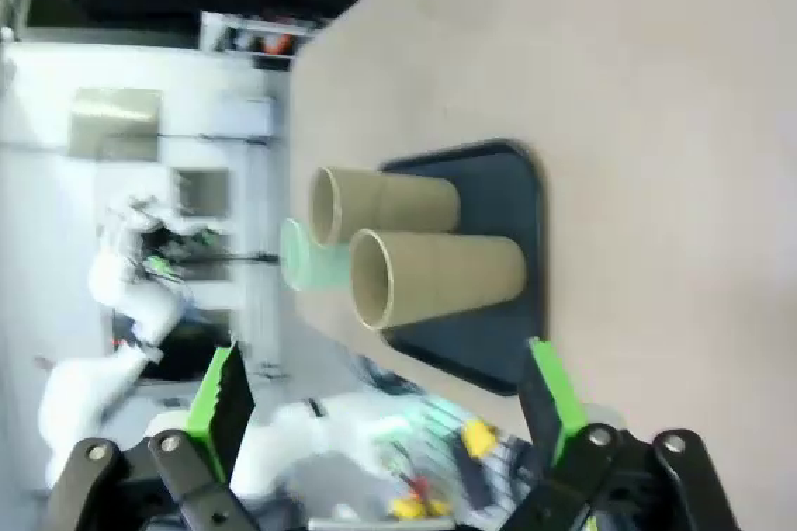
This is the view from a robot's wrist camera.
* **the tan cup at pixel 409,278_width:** 7.3 centimetres.
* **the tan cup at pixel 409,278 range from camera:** 41.5 centimetres.
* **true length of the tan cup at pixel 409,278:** 17.1 centimetres.
